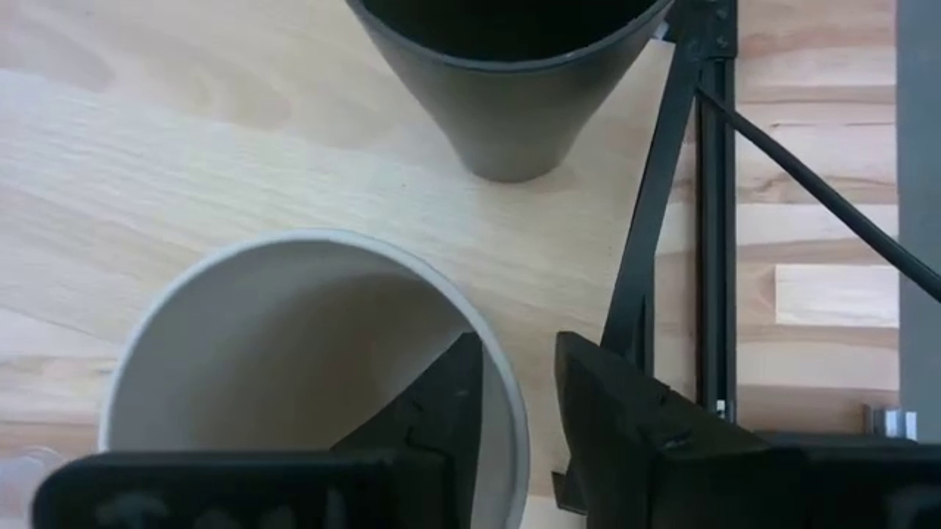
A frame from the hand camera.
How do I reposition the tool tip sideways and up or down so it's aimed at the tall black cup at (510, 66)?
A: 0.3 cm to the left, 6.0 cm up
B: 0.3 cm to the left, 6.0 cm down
A: 0.3 cm to the left, 6.0 cm up
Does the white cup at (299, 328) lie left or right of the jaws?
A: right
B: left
B: left
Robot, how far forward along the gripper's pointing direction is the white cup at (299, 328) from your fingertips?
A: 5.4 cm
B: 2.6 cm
B: 2.6 cm
